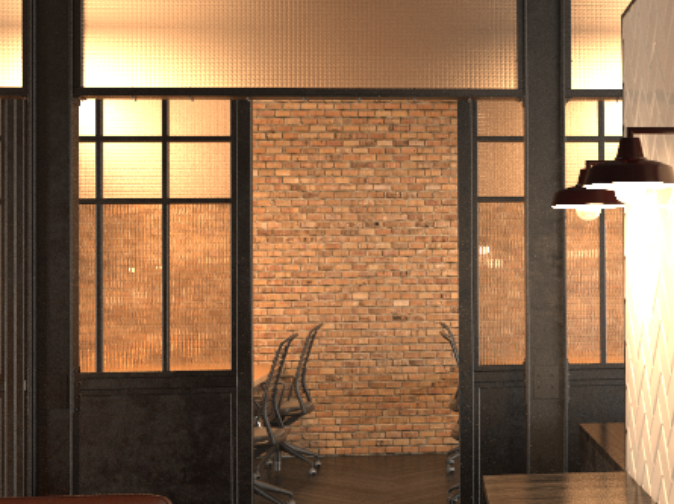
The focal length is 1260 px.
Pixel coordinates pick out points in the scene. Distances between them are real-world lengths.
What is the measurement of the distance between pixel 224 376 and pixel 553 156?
2.07 metres

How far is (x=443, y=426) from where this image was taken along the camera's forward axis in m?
9.92

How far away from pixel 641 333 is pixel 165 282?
11.6 feet

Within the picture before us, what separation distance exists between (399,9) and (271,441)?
2988 mm

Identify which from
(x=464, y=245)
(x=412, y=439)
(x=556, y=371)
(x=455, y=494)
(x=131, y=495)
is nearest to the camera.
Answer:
(x=131, y=495)

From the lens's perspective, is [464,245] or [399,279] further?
[399,279]

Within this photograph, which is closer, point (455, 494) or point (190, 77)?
point (190, 77)

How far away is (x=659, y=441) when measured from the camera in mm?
2904

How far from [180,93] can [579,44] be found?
5.35 ft

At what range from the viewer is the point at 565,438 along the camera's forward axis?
16.7 ft

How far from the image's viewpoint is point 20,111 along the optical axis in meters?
6.40

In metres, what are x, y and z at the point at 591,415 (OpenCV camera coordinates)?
(1.27, 0.82, 6.17)

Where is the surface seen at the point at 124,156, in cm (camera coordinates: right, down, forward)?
(-99, -46, 638)

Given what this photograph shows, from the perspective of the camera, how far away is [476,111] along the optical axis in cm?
623

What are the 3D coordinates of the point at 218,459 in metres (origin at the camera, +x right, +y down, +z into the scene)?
(-0.54, 1.01, 6.31)

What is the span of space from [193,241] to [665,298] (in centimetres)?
381

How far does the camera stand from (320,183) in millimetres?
10047

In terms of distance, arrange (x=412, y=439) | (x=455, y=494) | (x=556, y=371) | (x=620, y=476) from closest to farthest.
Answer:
(x=620, y=476)
(x=556, y=371)
(x=455, y=494)
(x=412, y=439)

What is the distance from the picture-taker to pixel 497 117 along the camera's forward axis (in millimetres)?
6237

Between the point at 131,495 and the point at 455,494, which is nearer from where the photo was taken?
the point at 131,495

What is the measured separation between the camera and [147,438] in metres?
6.34

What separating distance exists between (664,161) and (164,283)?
3.86 metres

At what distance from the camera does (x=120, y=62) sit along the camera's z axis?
5.32 metres
